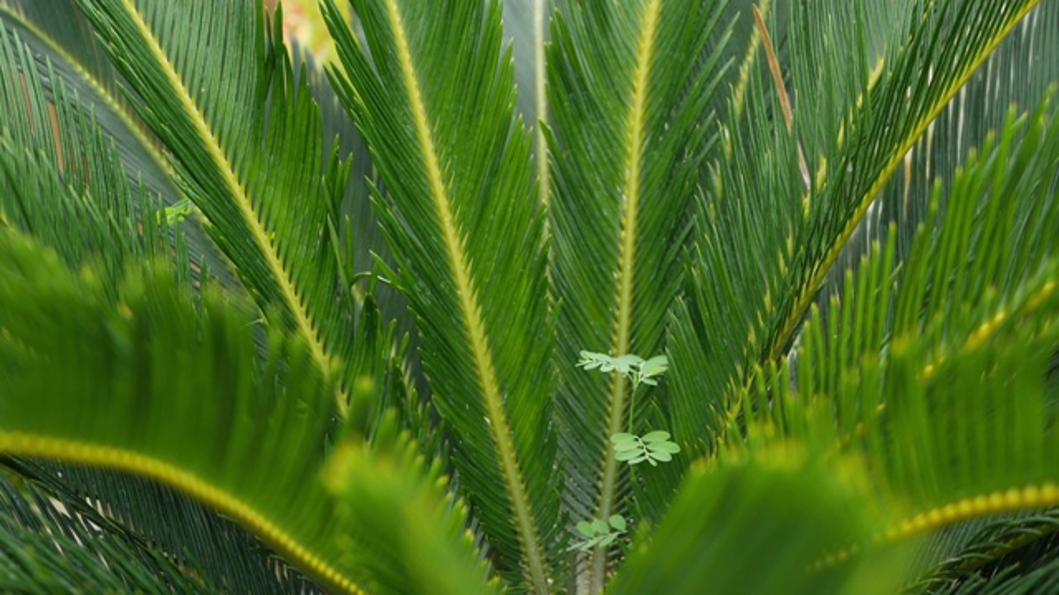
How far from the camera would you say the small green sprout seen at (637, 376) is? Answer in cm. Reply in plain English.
From the lens, the small green sprout seen at (637, 376) is about 119.6 cm away.
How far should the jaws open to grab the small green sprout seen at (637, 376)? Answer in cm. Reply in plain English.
The estimated width of the small green sprout seen at (637, 376) is 5.8 cm.
